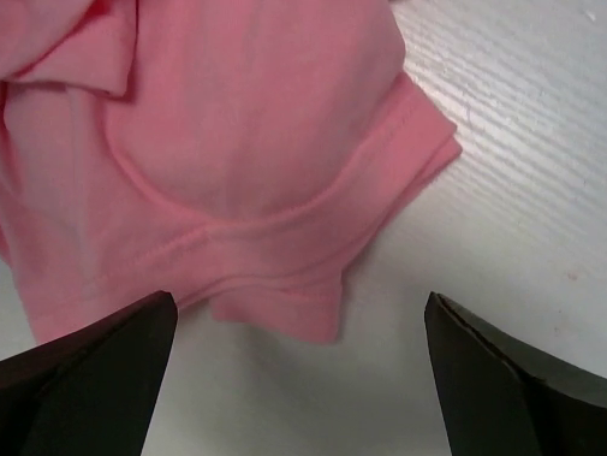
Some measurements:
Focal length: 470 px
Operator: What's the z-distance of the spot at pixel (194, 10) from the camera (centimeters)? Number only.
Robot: 15.3
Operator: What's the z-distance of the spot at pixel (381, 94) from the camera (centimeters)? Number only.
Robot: 16.1
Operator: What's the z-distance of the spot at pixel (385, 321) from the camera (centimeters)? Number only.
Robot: 19.3
